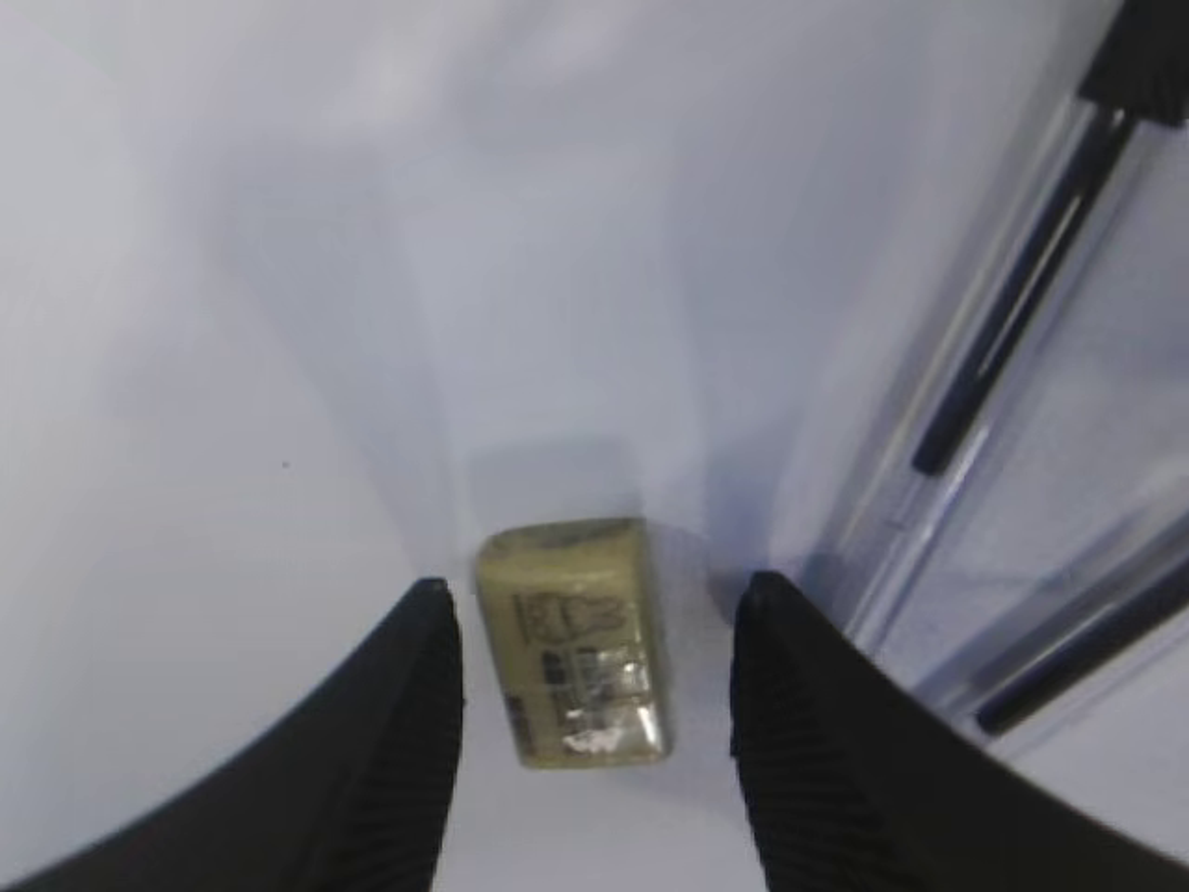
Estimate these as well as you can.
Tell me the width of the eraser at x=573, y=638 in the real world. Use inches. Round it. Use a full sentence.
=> The width across the eraser at x=573, y=638 works out to 1in.
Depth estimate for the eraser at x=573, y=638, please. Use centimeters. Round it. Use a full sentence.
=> The eraser at x=573, y=638 appears at a camera distance of 12cm.
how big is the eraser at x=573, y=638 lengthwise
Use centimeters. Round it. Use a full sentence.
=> In real life, the eraser at x=573, y=638 is about 3cm long.
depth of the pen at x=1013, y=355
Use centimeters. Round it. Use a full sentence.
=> From the lens, the pen at x=1013, y=355 is about 11cm away.
